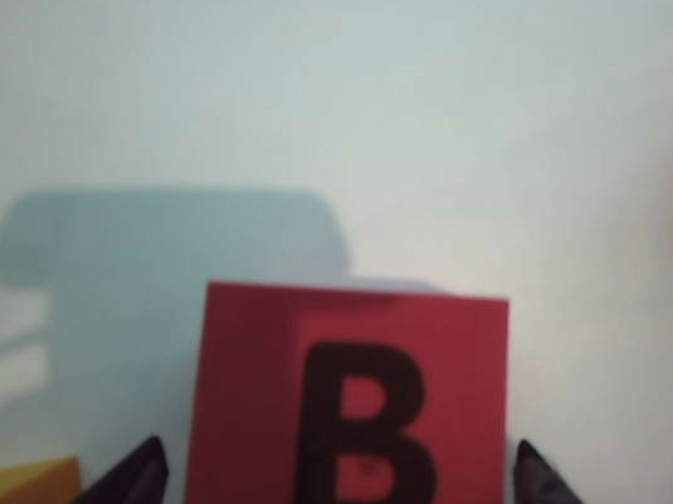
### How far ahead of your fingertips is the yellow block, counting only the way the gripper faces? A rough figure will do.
1 cm

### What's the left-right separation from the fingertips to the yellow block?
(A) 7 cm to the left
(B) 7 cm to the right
A

